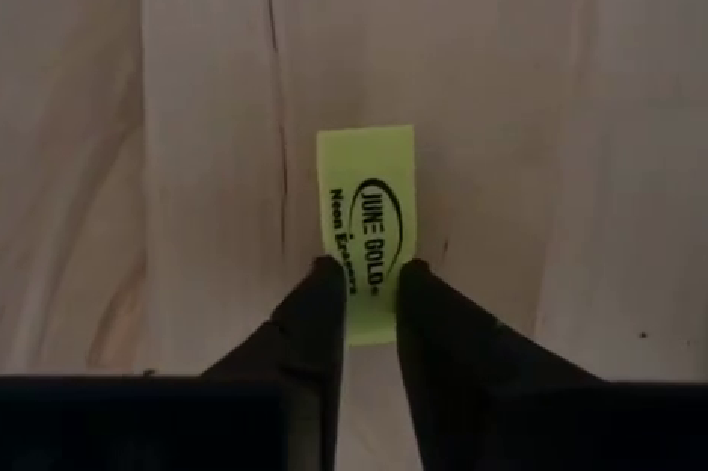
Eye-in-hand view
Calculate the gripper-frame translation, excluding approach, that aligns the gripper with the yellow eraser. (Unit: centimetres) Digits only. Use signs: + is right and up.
-0.2, 1.5

